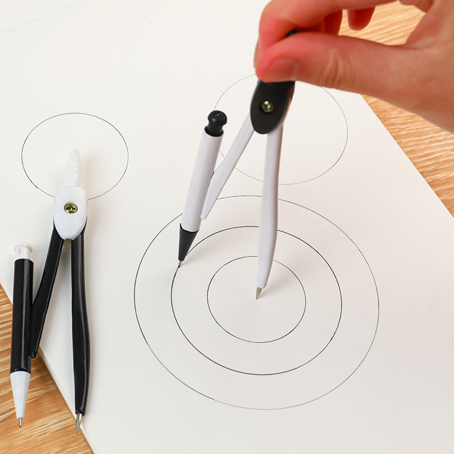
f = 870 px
The width of the ribbed white grip at column 73, row 169 is 0.7 cm.
The white compass leg at column 269, row 207 and the ribbed white grip at column 73, row 169 are 10.6 cm apart.
Seen from the camera, the ribbed white grip at column 73, row 169 lies at a depth of 41.2 cm.
From the viewpoint of this photo, the white compass leg at column 269, row 207 is 36.0 cm away.
